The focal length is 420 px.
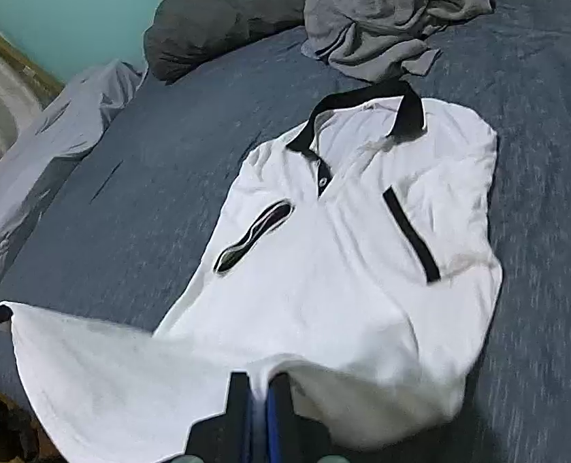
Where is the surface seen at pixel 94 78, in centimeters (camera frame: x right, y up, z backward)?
(-81.2, 69.1, -161.4)

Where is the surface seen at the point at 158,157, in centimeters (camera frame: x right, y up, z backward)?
(-31.9, 19.3, -102.1)

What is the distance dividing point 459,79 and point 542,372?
491mm

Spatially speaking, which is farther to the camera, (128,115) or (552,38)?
(128,115)

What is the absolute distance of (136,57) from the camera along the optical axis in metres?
1.734

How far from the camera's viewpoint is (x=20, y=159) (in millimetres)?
1483

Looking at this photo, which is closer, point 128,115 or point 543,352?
point 543,352

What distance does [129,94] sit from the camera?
1640 millimetres

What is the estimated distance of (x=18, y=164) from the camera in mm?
1445

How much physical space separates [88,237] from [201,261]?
1.500 feet

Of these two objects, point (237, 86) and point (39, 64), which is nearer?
point (237, 86)

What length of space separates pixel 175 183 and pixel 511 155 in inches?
25.58

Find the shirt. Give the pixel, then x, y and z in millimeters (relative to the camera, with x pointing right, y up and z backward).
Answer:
(352, 262), at (78, -35, -480)

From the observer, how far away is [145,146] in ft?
3.690

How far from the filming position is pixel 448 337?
36.2 centimetres

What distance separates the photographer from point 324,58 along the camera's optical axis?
0.884 meters

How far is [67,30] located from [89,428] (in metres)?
2.096

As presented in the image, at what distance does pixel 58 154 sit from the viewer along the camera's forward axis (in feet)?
4.367
